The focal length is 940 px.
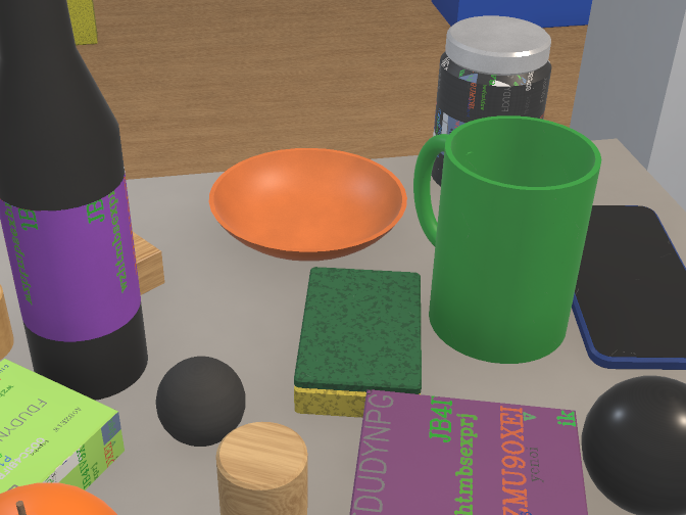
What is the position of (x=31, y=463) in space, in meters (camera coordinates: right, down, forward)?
(-0.136, 0.090, 0.406)

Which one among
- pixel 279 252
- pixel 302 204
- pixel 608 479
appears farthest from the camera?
pixel 302 204

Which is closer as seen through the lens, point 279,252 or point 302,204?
point 279,252

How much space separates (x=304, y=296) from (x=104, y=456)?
163 millimetres

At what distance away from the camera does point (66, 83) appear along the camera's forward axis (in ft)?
1.29

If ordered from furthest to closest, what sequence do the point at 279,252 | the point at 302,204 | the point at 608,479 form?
the point at 302,204 → the point at 279,252 → the point at 608,479

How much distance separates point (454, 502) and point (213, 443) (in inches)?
4.84

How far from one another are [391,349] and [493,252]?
0.232 feet

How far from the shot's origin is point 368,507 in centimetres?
37.8

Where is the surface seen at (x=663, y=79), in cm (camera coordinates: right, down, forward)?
(51.9, -28.9, 154.5)

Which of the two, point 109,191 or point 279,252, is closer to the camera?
point 109,191

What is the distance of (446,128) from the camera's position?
623 millimetres

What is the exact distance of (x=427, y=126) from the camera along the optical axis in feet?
8.00

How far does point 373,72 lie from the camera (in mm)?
2707

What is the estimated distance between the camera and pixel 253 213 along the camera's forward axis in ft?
2.02

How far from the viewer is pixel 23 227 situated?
418 millimetres

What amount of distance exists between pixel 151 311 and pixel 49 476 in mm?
152

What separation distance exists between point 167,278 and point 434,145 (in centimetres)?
17.8

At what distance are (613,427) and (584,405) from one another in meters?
0.08

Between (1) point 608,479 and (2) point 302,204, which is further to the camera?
(2) point 302,204

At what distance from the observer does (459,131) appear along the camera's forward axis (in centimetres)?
49.6

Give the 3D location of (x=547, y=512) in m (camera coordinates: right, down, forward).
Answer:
(0.082, 0.102, 0.379)

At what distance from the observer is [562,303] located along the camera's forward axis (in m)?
0.50
